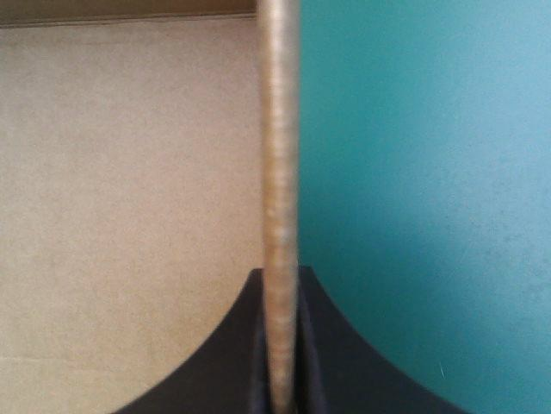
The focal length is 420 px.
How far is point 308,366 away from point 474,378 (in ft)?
0.736

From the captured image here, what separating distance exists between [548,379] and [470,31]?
236mm

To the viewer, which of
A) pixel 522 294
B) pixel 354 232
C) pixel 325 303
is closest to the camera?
pixel 325 303

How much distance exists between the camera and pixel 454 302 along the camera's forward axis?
0.270 m

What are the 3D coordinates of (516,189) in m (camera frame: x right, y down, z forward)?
(0.154, 0.002, 0.273)

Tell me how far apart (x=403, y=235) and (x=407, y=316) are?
0.174 feet

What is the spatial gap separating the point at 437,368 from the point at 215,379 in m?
0.237

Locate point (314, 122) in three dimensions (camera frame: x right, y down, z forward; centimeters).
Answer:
(3.4, -5.4, 35.8)

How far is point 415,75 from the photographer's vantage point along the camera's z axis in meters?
0.329

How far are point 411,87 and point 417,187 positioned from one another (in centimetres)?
8.0

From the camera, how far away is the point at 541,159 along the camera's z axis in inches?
10.66

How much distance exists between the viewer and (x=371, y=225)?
1.014ft

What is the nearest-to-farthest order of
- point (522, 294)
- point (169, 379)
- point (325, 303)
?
point (169, 379), point (325, 303), point (522, 294)

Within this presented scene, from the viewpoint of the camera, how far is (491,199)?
10.96 inches

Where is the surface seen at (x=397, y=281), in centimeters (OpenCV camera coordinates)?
(8.3, 6.4, 28.9)

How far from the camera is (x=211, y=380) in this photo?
6.8 cm

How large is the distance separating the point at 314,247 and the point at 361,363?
0.251 meters

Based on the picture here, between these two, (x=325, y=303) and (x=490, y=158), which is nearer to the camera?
(x=325, y=303)

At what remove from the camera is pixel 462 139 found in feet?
0.977

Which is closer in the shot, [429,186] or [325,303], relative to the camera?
[325,303]

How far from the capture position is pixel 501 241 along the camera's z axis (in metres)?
0.268

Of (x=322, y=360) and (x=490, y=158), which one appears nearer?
(x=322, y=360)

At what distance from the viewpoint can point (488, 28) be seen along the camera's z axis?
1.024 feet
